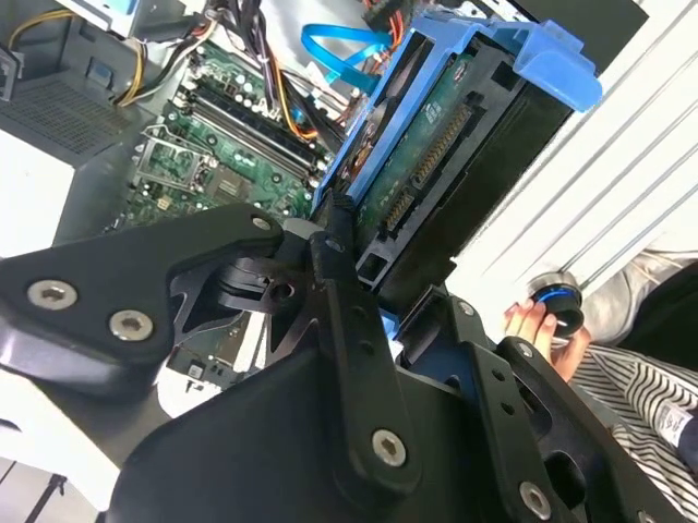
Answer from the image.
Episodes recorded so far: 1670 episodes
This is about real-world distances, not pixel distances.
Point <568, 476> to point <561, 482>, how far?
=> Approximately 0.2 centimeters
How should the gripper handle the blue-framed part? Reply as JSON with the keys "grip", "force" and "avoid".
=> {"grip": "hold it by the blue frame", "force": "gentle but firm", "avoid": "the exposed connectors and nearby wires"}
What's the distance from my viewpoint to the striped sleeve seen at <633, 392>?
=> Approximately 71.7 centimeters
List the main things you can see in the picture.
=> Gripper, open computer case, circuit board, wires, blue-framed part, person's hand
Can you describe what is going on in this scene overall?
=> A black robotic gripper is reaching into an open computer case, close to a part with a blue frame. A green circuit board and bundles of colored wires are visible inside the case. At the right, a person's hand is holding a dark, rounded object with a blue ring.
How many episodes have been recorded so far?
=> 1670 episodes
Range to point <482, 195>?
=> Approximately 11.5 centimeters
